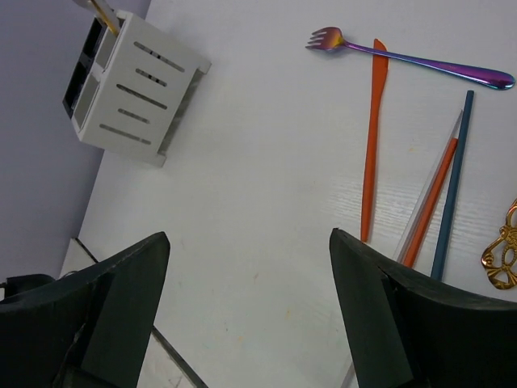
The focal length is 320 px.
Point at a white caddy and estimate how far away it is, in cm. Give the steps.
Position in the image: (138, 88)
Edge pixels: (89, 144), (146, 23)
Size in the image = √((146 − 89)² + (144 − 23)²) = 134 px
Real size ≈ 18.3 cm
Depth = focal length × real size / size in the image = 320 × 18.3 / 134 = 43.7 cm
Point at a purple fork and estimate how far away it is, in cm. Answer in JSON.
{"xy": [403, 60], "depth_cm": 26.8}
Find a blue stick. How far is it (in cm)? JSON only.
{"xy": [453, 186], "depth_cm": 22.0}
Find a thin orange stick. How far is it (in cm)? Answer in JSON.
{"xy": [431, 203], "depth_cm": 22.7}
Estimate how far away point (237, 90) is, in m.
0.428
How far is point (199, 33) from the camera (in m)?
0.545
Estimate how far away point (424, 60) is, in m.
0.255
